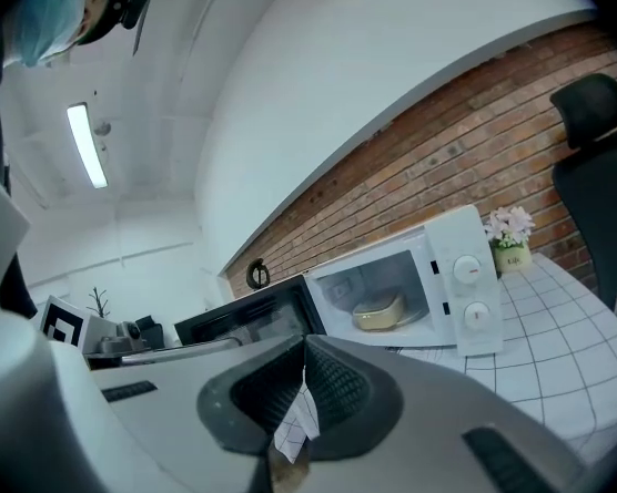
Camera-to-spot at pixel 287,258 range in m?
1.32 meters.
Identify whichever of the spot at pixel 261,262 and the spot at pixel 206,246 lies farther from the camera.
The spot at pixel 206,246.
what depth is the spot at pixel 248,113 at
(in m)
1.09 meters.
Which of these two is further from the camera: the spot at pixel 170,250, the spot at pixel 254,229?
The spot at pixel 170,250.
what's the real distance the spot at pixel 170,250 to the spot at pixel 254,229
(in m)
2.27 meters.
